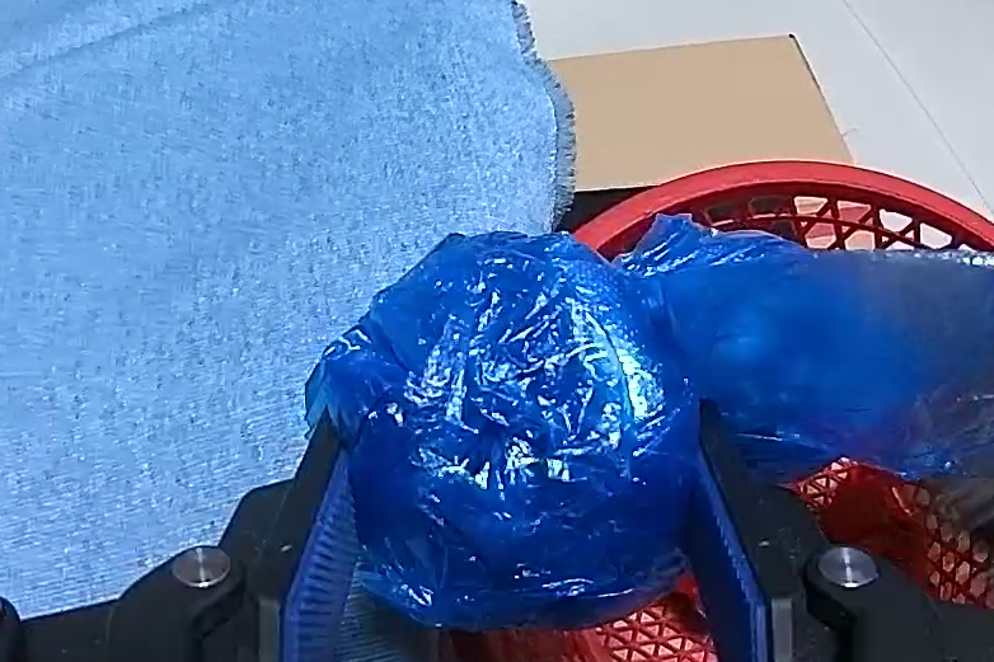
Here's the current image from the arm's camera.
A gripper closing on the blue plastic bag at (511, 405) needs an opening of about 4.5 centimetres.
